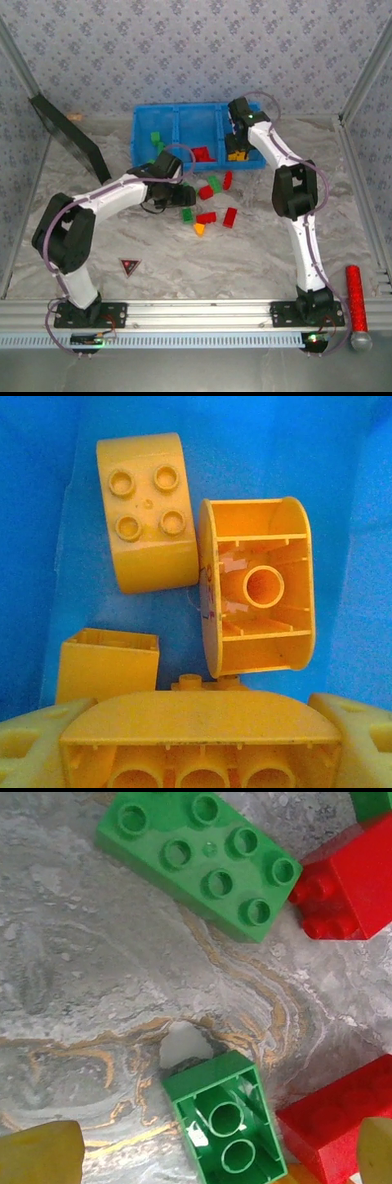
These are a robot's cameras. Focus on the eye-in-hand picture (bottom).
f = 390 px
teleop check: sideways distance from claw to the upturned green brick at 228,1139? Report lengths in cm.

0.4 cm right, roughly.

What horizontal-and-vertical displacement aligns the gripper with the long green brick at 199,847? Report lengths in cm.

0.7 cm left and 6.1 cm up in the gripper's frame.

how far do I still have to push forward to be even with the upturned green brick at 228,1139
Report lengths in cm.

3.6 cm forward.

